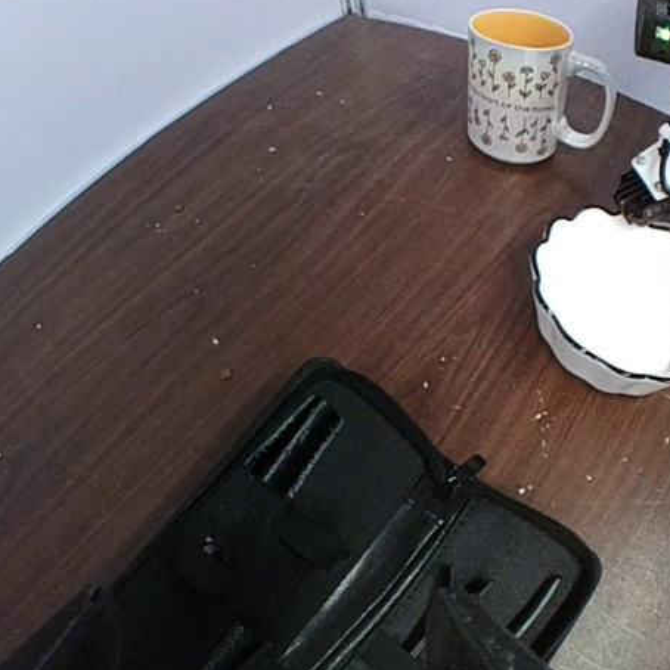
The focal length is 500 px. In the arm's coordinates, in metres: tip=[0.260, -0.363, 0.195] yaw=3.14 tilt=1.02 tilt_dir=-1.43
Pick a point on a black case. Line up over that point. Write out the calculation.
Black case: pixel (287, 588)
Spot straight below the gripper: (344, 635)
Error right in the image ~ -0.028 m
Error up in the image ~ 0.026 m
Image right, in the arm's axes = (cos(yaw), sin(yaw)) = (cos(3.14), sin(3.14)) = (-1.000, 0.002)
Image up, in the arm's axes = (-sin(yaw), cos(yaw)) = (-0.002, -1.000)
Move = error right * image right + error up * image up = -0.028 * (-1.000, 0.002) + 0.026 * (-0.002, -1.000) = (0.028, -0.026) m
Target = tip + move = (0.260, -0.363) + (0.028, -0.026) = (0.288, -0.389) m
Distance to move = sqrt(0.028**2 + (-0.026)**2) = 0.038 m
Lined up already (within 0.02 m)? 0.038 >= 0.02, so no
